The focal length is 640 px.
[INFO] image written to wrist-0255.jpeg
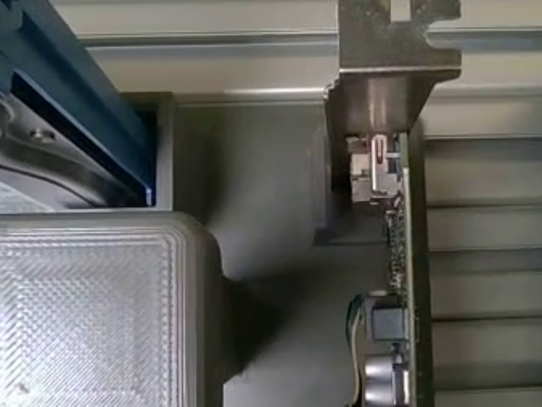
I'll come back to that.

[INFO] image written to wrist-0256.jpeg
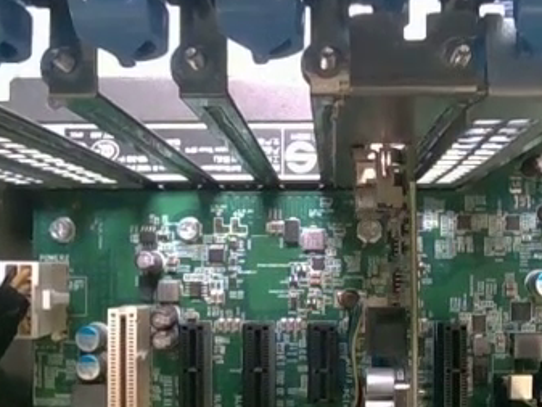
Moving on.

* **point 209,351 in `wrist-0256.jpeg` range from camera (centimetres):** 20.5
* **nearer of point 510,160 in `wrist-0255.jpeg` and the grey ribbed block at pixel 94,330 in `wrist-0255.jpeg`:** grey ribbed block at pixel 94,330 in `wrist-0255.jpeg`
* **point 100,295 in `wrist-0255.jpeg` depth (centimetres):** 7.2
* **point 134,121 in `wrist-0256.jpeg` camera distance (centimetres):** 12.4
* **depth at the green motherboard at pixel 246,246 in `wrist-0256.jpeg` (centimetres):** 20.9
